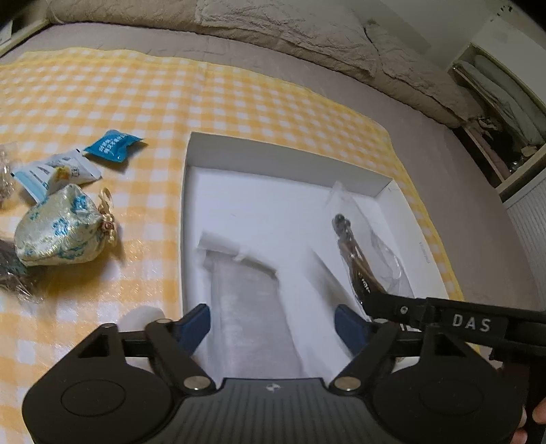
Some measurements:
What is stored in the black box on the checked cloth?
The box is white, not black; it holds a few wrapped or bagged items.
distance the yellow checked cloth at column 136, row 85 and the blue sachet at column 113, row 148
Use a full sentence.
The Euclidean distance from the yellow checked cloth at column 136, row 85 to the blue sachet at column 113, row 148 measures 19.0 centimetres.
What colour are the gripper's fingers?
Black
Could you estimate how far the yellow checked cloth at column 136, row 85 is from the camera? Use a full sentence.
In camera coordinates, the yellow checked cloth at column 136, row 85 has a depth of 32.0 centimetres.
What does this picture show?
A black gripper is held over an open container with a few wrapped or bagged items in it, on a checked cloth with several small packets to the left.
